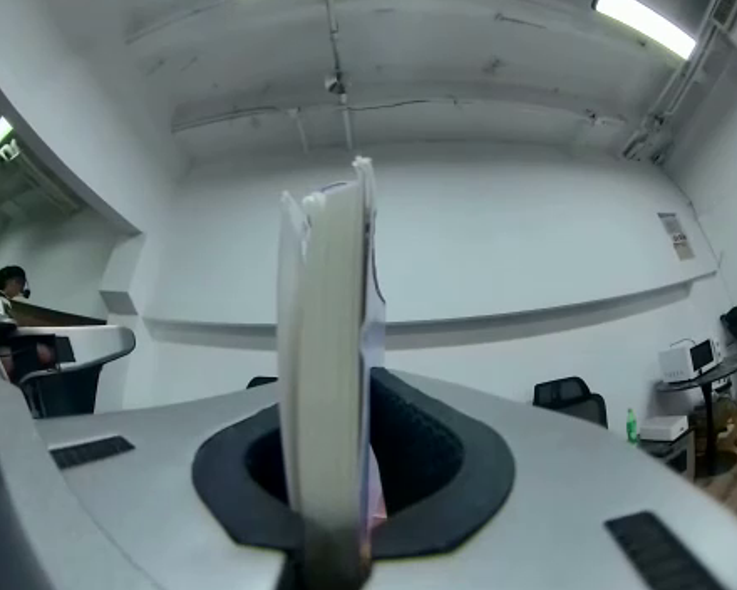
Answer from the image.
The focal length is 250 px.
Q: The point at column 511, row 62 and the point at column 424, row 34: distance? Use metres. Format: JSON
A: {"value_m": 0.841}
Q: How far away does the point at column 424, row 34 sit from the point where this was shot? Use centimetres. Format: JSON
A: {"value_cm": 129.7}
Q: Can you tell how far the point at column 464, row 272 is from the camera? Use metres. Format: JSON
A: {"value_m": 1.662}
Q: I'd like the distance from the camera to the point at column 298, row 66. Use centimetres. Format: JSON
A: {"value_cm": 151.1}
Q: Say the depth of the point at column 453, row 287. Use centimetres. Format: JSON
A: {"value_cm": 163.5}
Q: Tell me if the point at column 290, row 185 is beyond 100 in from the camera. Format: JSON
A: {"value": false}
